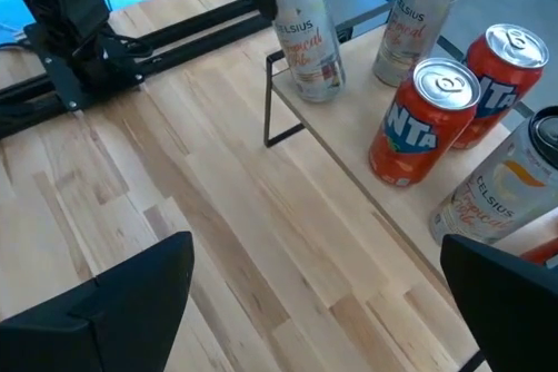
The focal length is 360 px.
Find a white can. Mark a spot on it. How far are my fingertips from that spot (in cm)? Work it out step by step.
Where the fingertips would meet: at (327, 246), depth: about 10.9 cm
White can: at (304, 27), depth: about 33.0 cm
Forward = object depth - fingertip depth = 33.0 - 10.9 = 22.1 cm
Right of the fingertips: about 0.0 cm
Down from the fingertips: about -16.3 cm
Straight-line distance = sqrt(forward^2 + right^2 + down^2) = sqrt(22.1^2 + 0.0^2 + (-16.3)^2) = 27.5 cm
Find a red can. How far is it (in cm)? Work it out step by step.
Location: (506, 56)
Opposite edges: (465, 62), (511, 106)
Size in pixels = sqrt((511 - 465)^2 + (106 - 62)^2) = 64 px
Actual size: about 5.9 cm
Distance = focal length * actual size / size in pixels = 360 * 5.9 / 64 = 33.2 cm
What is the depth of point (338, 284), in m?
0.471
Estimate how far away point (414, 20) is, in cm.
35.8
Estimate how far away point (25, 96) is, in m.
0.558
